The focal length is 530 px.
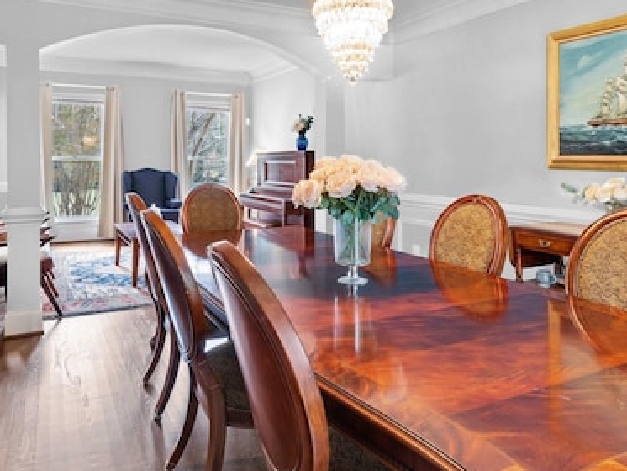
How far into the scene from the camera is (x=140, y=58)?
7076mm

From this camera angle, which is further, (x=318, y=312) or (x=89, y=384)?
(x=89, y=384)

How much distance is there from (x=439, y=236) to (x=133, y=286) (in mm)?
3385

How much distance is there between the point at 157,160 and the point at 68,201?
1.39m

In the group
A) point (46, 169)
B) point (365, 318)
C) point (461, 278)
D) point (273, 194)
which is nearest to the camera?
point (365, 318)

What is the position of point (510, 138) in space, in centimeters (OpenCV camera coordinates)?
(141, -71, 382)

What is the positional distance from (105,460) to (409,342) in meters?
1.54

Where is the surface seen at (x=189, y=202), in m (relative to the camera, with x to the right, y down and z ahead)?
(-0.81, -0.22, 3.39)

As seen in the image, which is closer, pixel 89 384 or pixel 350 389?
pixel 350 389

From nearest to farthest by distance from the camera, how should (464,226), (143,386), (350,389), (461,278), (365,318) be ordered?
(350,389) < (365,318) < (461,278) < (464,226) < (143,386)

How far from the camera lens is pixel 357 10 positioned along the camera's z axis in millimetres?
2579

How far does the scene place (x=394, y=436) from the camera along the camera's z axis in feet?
3.14

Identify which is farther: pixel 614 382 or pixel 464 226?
pixel 464 226

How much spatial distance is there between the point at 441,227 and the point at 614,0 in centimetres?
185

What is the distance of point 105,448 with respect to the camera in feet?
7.57

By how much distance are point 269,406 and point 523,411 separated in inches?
18.3

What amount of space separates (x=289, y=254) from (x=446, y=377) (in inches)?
56.8

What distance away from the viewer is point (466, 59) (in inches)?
162

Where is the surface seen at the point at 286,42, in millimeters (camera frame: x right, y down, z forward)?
(-235, -1663, 4430)

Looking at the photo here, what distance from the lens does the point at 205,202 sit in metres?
3.45

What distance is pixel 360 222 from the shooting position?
1.95 meters

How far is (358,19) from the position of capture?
2.60 meters

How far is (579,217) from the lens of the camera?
11.1 ft
